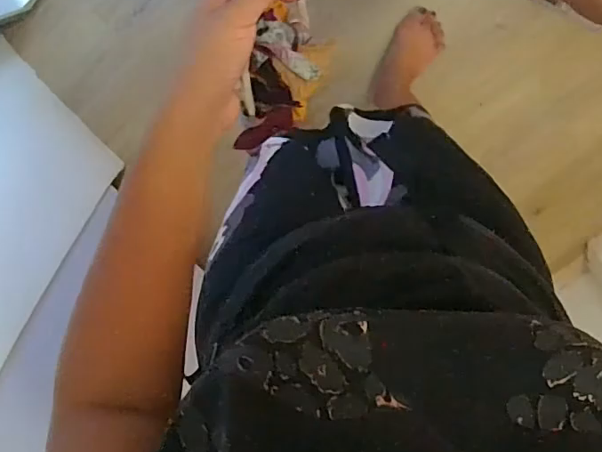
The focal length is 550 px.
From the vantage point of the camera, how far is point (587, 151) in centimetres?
126.0

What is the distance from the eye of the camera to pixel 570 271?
135.7cm

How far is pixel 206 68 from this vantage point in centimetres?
32.0

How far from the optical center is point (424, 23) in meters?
1.049

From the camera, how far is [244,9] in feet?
1.050

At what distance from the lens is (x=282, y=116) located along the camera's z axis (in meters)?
0.367

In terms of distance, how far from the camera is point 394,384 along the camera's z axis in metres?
0.190

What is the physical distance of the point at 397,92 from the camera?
1099 mm
